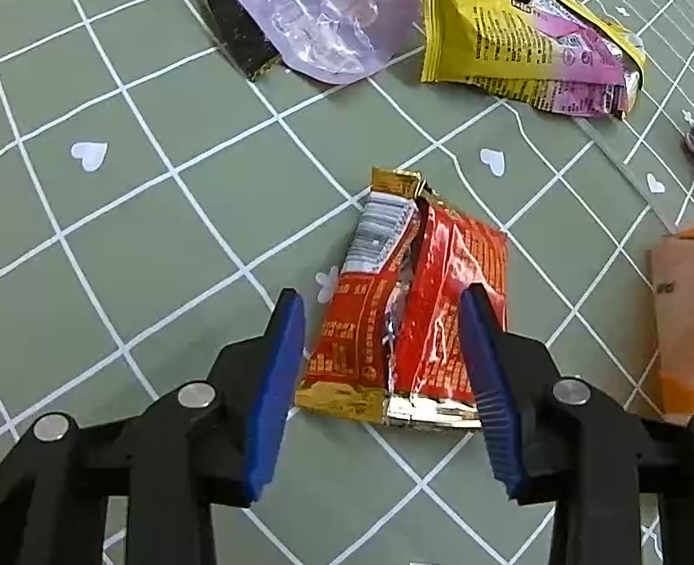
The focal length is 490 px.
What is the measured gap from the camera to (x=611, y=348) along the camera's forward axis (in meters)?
0.19

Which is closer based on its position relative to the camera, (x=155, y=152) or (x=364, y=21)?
(x=155, y=152)

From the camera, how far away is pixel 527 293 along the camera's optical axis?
0.19 meters

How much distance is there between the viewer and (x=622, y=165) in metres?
0.24

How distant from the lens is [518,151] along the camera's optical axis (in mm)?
217

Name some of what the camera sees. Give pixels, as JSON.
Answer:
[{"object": "clear purple blister pack", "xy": [328, 10]}]

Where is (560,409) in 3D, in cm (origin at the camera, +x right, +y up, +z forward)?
(3.5, -2.3, 7.5)

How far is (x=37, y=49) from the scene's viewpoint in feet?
0.56

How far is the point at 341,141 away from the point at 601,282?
133mm

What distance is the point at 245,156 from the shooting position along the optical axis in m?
0.18

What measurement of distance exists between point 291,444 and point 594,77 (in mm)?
226

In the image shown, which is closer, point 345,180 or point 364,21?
point 345,180

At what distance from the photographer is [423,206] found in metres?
0.17

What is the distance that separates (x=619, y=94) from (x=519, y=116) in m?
0.07

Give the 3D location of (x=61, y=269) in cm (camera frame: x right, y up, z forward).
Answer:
(-9.8, 0.0, 14.8)

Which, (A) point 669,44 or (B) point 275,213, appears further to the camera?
(A) point 669,44

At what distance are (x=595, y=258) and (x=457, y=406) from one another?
10.5cm

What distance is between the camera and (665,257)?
0.21 meters
